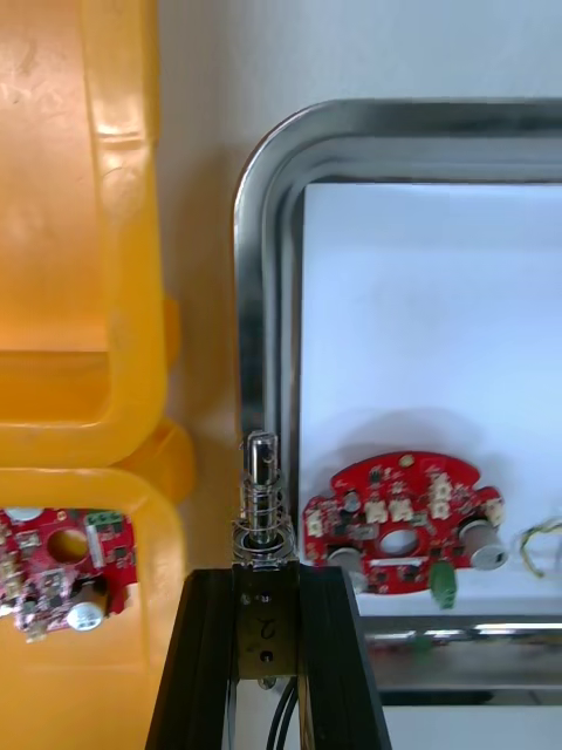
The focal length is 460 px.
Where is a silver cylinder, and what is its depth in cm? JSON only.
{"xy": [482, 545], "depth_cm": 19.8}
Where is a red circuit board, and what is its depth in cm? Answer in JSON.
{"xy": [436, 498], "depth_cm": 19.9}
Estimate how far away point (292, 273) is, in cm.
18.5
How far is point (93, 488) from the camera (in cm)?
14.3
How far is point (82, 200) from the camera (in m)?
0.182
